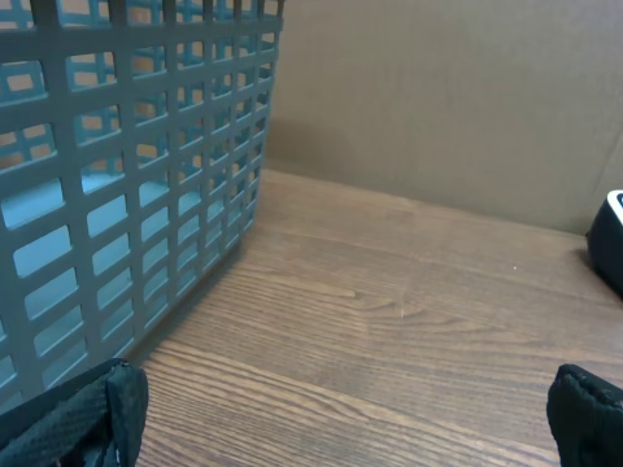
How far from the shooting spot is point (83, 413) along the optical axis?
0.080m

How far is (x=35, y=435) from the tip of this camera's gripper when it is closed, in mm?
56

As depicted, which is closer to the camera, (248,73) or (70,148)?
(70,148)

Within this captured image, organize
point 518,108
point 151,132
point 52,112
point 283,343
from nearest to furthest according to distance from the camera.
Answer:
1. point 52,112
2. point 151,132
3. point 283,343
4. point 518,108

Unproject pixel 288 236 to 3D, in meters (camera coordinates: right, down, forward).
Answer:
(-0.025, 0.004, 0.493)

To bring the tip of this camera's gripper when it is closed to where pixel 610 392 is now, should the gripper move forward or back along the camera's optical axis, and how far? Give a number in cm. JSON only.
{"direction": "back", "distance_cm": 2.2}

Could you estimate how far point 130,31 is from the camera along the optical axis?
19.3cm

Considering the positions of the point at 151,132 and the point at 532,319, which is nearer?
the point at 151,132

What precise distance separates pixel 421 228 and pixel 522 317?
0.180 metres

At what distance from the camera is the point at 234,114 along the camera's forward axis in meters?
0.309

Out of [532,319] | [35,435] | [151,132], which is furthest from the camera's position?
[532,319]

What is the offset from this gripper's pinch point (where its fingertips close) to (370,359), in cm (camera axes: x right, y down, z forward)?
(4.1, 6.7, 23.8)

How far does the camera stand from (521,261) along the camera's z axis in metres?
0.481

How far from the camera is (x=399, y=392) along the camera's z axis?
0.306 m

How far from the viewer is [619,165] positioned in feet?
1.653

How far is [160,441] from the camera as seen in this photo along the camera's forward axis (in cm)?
26.4

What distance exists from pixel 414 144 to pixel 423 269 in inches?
8.60

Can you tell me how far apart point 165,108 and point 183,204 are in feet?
0.270

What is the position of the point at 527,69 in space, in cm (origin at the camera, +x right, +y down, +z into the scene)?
(26.7, -20.3, 49.8)

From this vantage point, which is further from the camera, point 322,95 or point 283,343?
point 322,95

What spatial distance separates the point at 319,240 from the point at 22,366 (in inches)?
12.93

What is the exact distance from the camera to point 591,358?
0.346 metres

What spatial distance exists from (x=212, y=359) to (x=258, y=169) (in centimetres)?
17.2

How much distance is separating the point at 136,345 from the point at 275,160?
0.440 metres

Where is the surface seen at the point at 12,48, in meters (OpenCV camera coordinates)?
(-0.098, -0.061, 0.146)

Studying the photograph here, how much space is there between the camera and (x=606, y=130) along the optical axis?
493 mm

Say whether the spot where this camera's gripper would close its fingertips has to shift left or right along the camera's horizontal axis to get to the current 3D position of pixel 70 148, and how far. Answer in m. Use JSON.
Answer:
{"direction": "left", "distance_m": 0.106}
